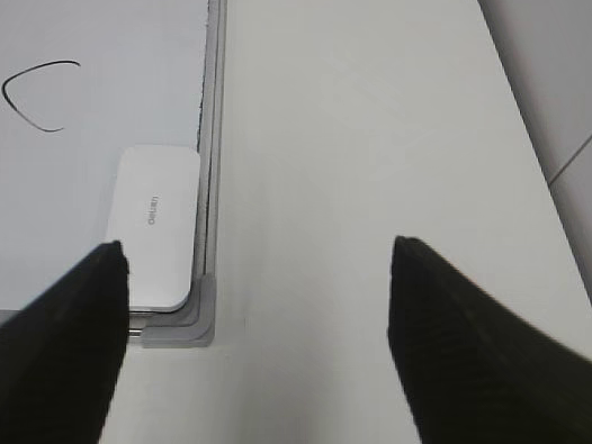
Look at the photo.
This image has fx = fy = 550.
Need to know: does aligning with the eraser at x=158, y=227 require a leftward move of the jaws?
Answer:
Yes.
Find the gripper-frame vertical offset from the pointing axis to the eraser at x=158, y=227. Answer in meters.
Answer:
0.130 meters down.
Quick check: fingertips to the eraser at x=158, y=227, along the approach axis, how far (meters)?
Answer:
Approximately 0.238 meters.
